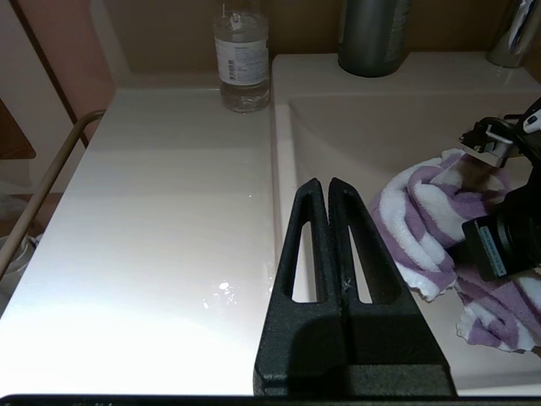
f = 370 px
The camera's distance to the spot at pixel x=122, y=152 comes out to 0.450 m.
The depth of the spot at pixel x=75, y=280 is 0.341 m.
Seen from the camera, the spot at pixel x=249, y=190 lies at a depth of 0.399 m.
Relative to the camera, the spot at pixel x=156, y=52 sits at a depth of 0.494 m.
